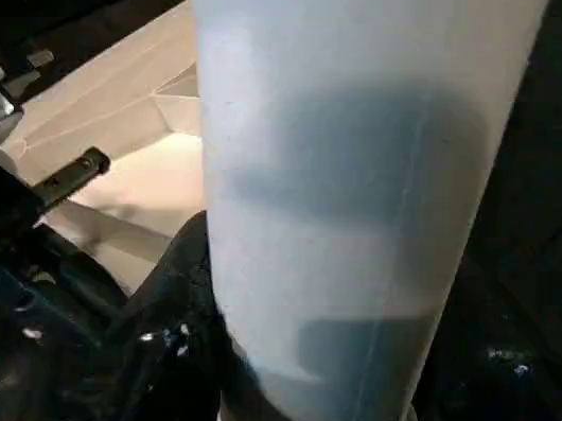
how far away is the leg @ 366,161 from the camera in this shot
[millimeters] No need to be exact.
48
Checking: how far is the spot at pixel 525,297 from my camera right now? [millimeters] No need to be exact.
171
What's the distance from my viewpoint to the spot at pixel 485,338? [millimeters] No need to be exact.
63
